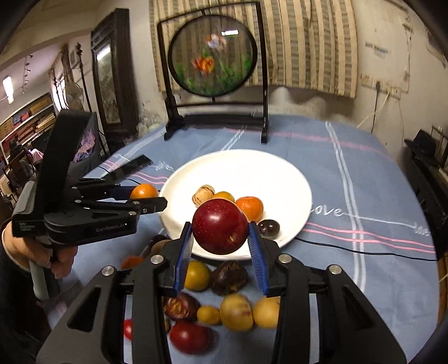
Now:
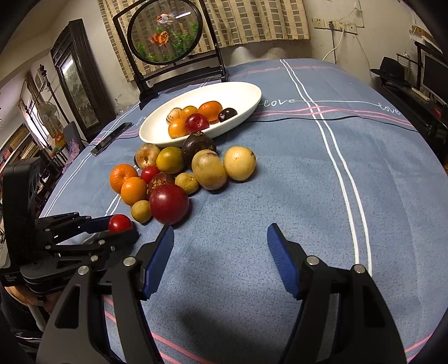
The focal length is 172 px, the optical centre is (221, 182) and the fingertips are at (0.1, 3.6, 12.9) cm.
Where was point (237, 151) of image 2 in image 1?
[269, 308]
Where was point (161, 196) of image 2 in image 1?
[183, 334]
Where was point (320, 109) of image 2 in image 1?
[363, 236]
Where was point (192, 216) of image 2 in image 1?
[211, 350]
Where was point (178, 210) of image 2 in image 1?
[199, 348]
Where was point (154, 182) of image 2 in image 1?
[174, 302]
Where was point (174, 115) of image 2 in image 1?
[204, 199]
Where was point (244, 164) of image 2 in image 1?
[273, 324]
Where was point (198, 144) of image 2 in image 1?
[231, 279]
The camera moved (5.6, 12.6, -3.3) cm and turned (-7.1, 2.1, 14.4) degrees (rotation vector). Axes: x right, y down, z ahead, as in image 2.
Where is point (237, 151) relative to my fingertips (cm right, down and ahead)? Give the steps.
In image 1: (269, 308)
Lens distortion: too large to triangulate
Depth by eye ≈ 17.7 cm
Right of the camera = (x - centre x) · depth / focal length = (237 - 221) · 17.7 / 172 = 1.6 cm
Down from the camera = (y - centre y) · depth / focal length = (151 - 182) · 17.7 / 172 = -3.2 cm
Offset = (right, down, depth) - fingertips = (1.6, -3.2, 17.7) - (0.1, 3.6, 12.9) = (1.5, -6.8, 4.8) cm
Would the fingertips close on that exact spot? no
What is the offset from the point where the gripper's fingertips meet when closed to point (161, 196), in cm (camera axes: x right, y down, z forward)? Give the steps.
In image 1: (183, 334)
Lens distortion: too large to triangulate
Depth by eye ≈ 15.9 cm
Right of the camera ≈ -5.8 cm
Down from the camera ≈ 1.3 cm
Offset = (right, down, depth) - fingertips = (-5.8, 1.3, 15.9) - (0.1, 3.6, 12.9) = (-5.9, -2.3, 3.0) cm
Would the fingertips close on that exact spot? no
